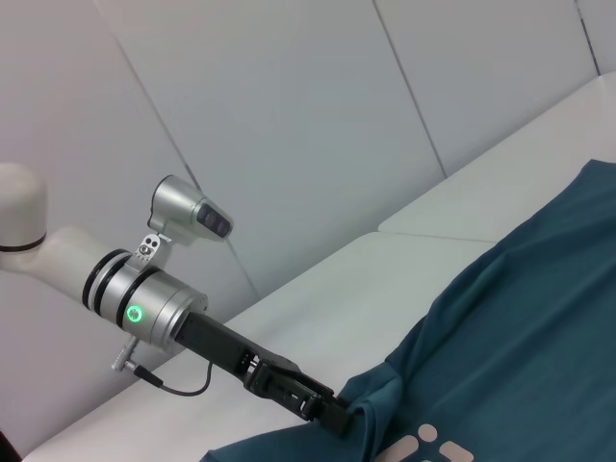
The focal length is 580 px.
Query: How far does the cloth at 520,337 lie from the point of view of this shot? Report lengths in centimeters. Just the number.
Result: 49.7
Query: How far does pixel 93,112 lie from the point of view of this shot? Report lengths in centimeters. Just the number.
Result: 81.3
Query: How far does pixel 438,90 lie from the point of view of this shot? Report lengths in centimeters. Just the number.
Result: 102.7
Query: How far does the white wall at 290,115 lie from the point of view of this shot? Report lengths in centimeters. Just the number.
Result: 92.5
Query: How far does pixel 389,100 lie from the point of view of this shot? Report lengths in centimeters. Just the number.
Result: 99.3
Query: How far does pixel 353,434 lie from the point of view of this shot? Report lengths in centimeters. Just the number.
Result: 47.2
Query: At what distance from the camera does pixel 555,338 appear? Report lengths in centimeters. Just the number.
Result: 47.7
